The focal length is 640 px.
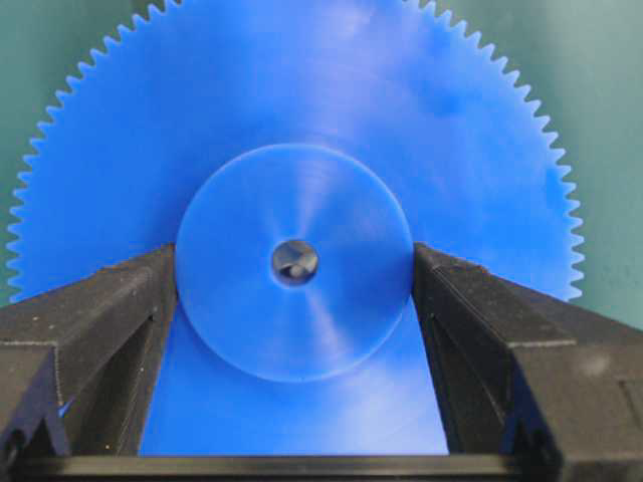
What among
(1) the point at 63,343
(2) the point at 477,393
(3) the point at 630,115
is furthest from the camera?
(3) the point at 630,115

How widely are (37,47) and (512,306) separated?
234 mm

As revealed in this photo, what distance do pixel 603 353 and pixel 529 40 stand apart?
0.171m

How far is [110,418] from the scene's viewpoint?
5.04 inches

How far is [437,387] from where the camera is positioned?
0.137m

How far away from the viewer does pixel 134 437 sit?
13.7 centimetres

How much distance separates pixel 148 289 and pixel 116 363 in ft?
0.056

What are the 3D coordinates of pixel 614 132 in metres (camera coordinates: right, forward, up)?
(0.111, 0.232, 0.038)

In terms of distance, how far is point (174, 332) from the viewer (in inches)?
6.98

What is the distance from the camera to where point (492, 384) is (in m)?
0.103

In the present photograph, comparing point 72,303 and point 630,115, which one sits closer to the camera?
point 72,303

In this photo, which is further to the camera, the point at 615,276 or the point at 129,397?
the point at 615,276

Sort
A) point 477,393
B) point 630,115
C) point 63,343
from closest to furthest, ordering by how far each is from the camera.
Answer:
point 63,343, point 477,393, point 630,115

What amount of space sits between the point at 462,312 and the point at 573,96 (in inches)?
5.91

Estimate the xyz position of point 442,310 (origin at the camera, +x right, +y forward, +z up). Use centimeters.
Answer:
(2.7, 13.0, -1.5)

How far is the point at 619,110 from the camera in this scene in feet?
0.758

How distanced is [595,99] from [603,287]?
0.227 ft

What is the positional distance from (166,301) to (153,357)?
0.56 inches

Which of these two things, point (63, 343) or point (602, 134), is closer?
point (63, 343)

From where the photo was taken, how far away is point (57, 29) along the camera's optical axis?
0.265 metres

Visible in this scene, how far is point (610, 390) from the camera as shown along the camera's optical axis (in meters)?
0.088

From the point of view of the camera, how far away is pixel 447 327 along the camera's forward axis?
128mm

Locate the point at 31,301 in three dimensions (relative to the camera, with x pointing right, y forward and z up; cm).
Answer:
(-5.1, 11.7, -1.2)
